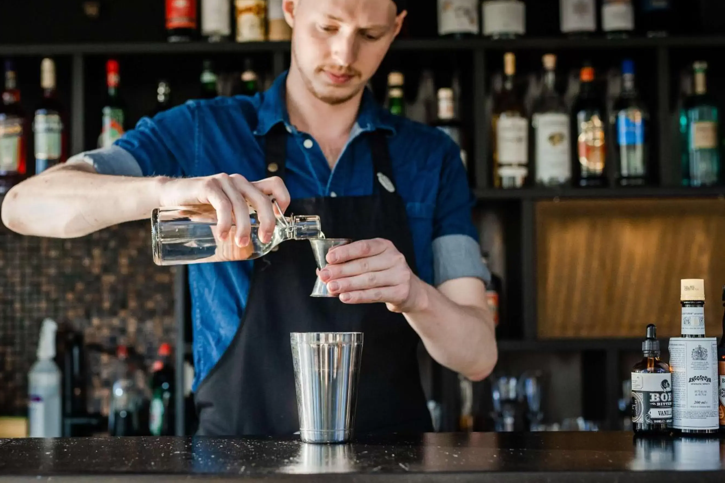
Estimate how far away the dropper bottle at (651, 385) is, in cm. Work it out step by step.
Endpoints: (651, 324), (651, 432)
Physical size ≈ 14.3 cm
Apparent size = 432 - 324 = 108 px
Focal length ≈ 970 px
Distance from the camera = focal length × physical size / apparent size = 970 × 14.3 / 108 = 128.4 cm
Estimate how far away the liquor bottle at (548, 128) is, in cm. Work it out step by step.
Endpoints: (548, 53), (552, 186)
Physical size ≈ 34.3 cm
Apparent size = √((552 - 548)² + (186 - 53)²) = 133 px
Distance from the camera = focal length × physical size / apparent size = 970 × 34.3 / 133 = 250.2 cm
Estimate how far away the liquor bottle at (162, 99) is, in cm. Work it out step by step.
Endpoints: (162, 79), (154, 115)
Physical size ≈ 10.1 cm
Apparent size = √((162 - 154)² + (115 - 79)²) = 37 px
Distance from the camera = focal length × physical size / apparent size = 970 × 10.1 / 37 = 264.8 cm
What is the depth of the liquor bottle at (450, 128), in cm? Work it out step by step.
Endpoints: (449, 86), (464, 165)
Physical size ≈ 21.3 cm
Apparent size = √((464 - 449)² + (165 - 86)²) = 80 px
Distance from the camera = focal length × physical size / apparent size = 970 × 21.3 / 80 = 258.3 cm
